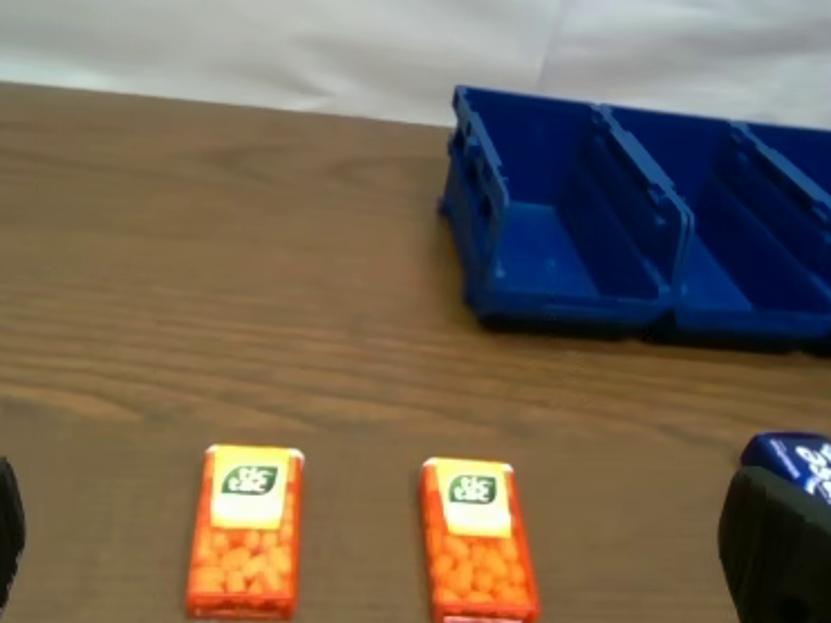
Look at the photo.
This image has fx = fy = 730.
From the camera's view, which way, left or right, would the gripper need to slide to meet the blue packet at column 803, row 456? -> Right
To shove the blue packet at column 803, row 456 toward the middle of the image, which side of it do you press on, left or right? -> Right
